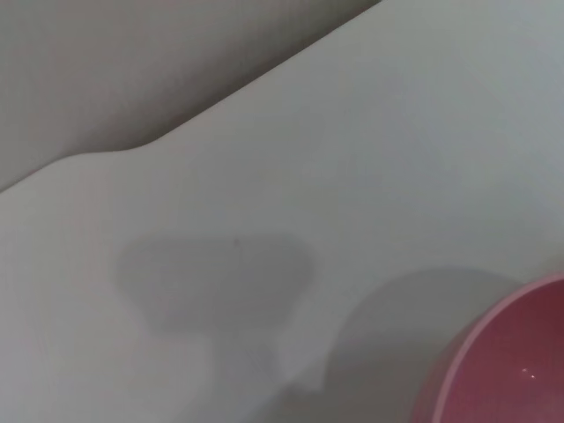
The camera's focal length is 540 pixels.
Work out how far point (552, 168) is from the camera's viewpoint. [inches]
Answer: Approx. 12 in
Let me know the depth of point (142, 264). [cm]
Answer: Approx. 29 cm
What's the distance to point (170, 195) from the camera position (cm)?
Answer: Approx. 31 cm
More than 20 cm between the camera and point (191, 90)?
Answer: Yep
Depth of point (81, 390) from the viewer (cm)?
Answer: Approx. 26 cm
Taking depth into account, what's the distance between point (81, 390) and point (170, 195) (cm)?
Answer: Approx. 11 cm
